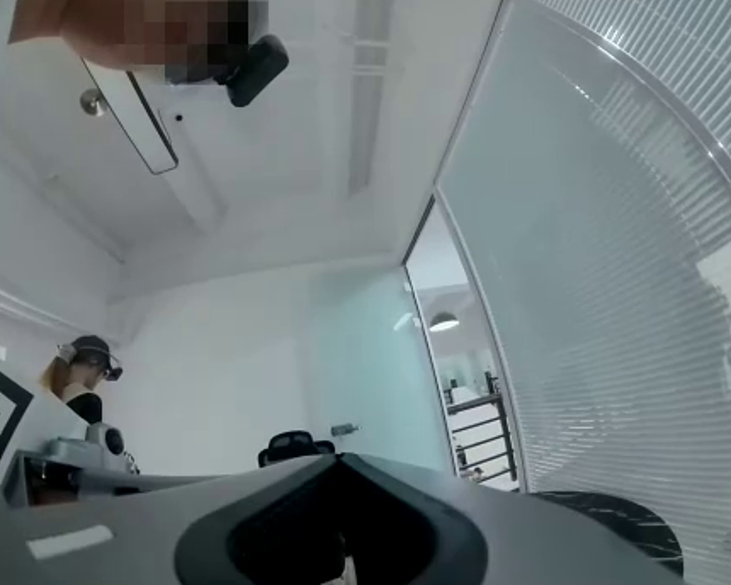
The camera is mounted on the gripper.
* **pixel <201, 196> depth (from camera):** 2.250 m.
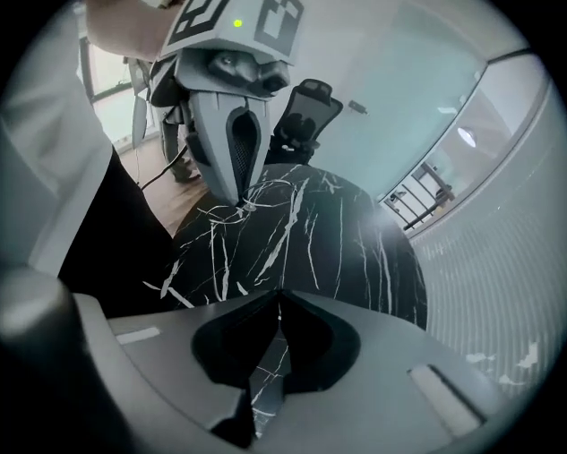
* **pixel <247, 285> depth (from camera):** 0.234 m.
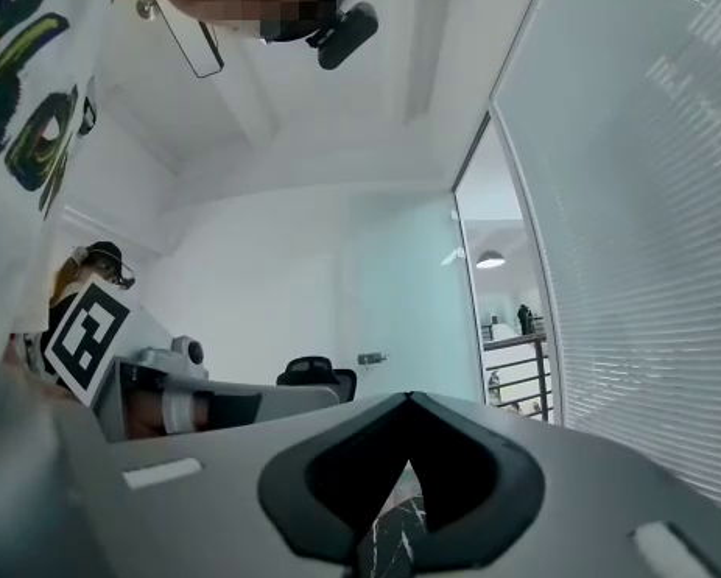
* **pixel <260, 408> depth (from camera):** 0.115 m.
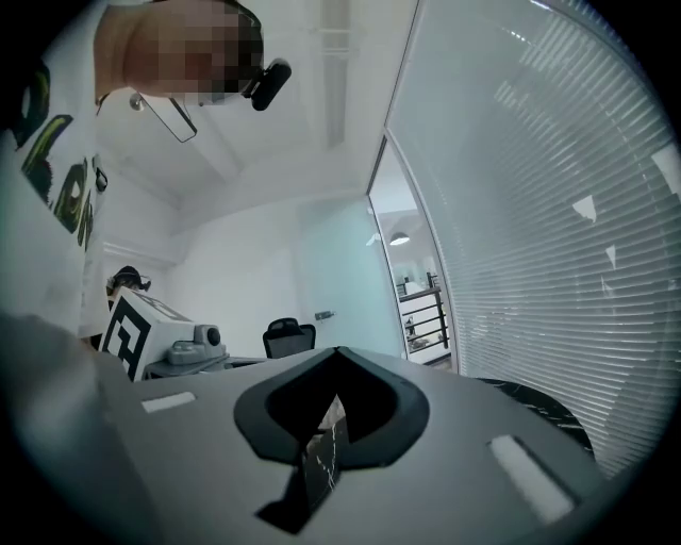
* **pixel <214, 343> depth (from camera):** 0.122 m.
